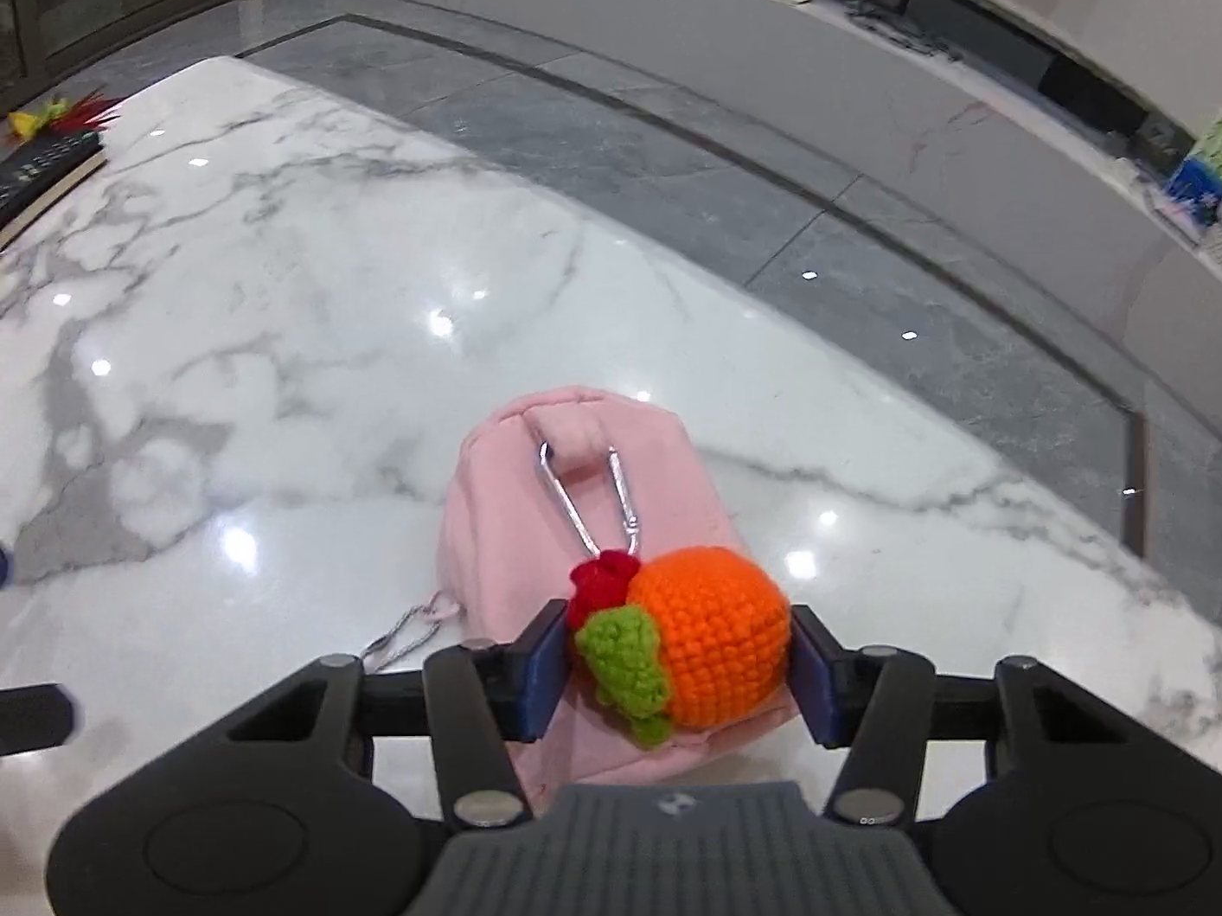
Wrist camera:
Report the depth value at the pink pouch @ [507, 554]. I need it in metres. 0.160 m, roughly.
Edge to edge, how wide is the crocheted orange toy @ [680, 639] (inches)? That'd be about 1.5 in.
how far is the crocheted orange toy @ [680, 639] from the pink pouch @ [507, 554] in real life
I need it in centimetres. It comes to 6.9 cm.
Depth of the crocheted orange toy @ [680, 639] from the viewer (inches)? 4.3 in, roughly.
